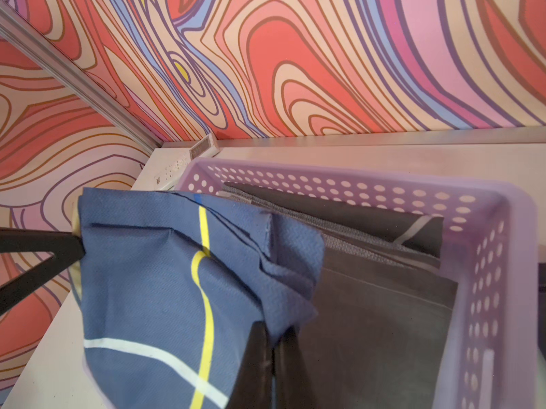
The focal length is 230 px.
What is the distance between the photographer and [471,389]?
141mm

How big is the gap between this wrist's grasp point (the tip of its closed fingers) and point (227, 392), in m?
0.071

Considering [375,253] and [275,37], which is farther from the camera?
[275,37]

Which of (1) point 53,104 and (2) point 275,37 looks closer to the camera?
(2) point 275,37

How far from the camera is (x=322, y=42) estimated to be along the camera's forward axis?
0.257 metres

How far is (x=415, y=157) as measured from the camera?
0.903 feet

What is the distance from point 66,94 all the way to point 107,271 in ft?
1.593

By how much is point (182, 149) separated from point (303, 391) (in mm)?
543

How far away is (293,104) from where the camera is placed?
0.342m

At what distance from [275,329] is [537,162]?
0.298 meters

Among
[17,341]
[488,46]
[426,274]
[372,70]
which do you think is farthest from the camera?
[17,341]

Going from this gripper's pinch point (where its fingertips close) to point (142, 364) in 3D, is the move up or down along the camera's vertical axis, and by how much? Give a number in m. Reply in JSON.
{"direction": "down", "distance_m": 0.063}

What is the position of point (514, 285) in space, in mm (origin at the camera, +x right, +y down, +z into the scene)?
(131, 41, 119)

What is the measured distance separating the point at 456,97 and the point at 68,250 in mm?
389

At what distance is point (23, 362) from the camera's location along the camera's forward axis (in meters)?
0.465

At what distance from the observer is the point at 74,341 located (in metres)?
0.395

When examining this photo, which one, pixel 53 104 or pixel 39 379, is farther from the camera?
pixel 53 104

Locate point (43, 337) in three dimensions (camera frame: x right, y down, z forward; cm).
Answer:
(-42.5, 23.1, 43.8)

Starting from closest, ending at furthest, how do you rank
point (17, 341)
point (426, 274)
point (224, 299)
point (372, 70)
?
point (224, 299), point (426, 274), point (372, 70), point (17, 341)

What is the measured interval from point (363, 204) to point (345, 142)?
0.152 m

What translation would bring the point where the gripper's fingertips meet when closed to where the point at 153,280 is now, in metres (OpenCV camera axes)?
(-0.088, 0.000, 0.070)

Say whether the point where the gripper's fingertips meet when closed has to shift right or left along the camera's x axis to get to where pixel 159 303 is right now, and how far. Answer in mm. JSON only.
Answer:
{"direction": "left", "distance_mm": 83}

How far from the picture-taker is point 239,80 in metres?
0.350

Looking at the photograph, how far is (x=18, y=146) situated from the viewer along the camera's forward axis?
0.434 meters

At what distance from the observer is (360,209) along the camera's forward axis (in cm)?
22.0

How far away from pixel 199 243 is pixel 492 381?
0.573 ft

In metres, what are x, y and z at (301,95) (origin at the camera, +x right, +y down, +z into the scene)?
(0.042, -0.144, 0.325)
